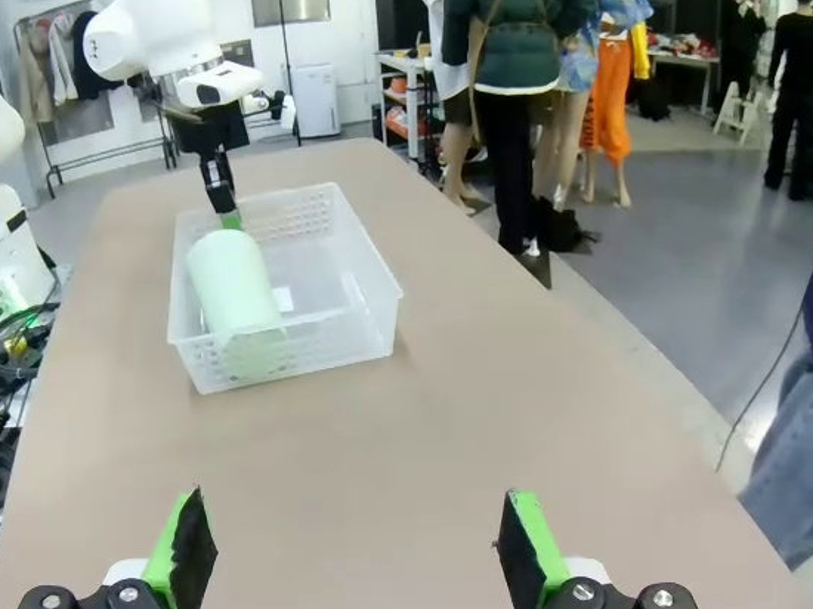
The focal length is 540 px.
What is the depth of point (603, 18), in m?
1.782
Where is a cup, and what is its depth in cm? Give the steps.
Location: (235, 305)
Edges: (204, 317), (272, 293)
Span in pixels = sqrt((272 - 204)**2 + (317 - 293)**2) = 72 px
True span ~ 7.1 cm
Depth = focal length * true span / span in pixels = 540 * 7.1 / 72 = 53.2 cm
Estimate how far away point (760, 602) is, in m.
0.271
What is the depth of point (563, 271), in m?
2.222
